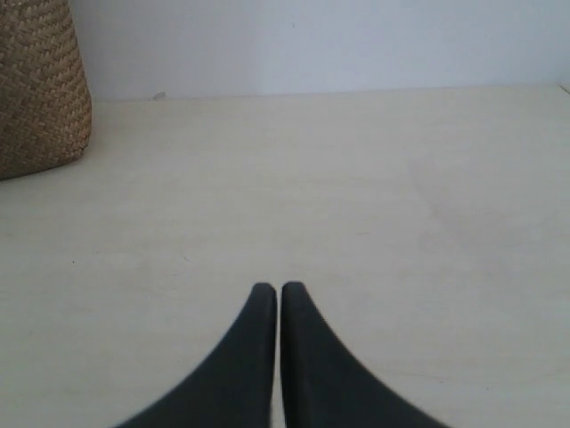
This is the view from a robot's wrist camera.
From the wrist camera, does the wicker basket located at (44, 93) show up left or right of the gripper?
(A) right (B) left
Answer:
B
tcp to the wicker basket along the approach axis, how far
(A) 1.210 meters (B) 0.674 meters (C) 0.375 meters
Answer:
C
